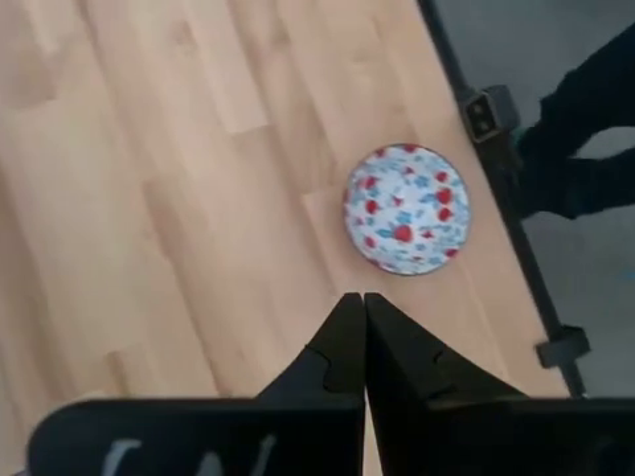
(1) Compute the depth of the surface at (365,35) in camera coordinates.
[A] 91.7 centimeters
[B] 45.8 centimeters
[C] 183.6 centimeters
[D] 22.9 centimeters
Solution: [B] 45.8 centimeters
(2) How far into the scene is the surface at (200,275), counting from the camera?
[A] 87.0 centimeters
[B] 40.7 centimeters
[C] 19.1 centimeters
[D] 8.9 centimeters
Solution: [B] 40.7 centimeters
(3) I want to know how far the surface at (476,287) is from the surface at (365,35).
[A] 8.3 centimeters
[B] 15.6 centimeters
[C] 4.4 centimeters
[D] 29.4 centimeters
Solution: [D] 29.4 centimeters
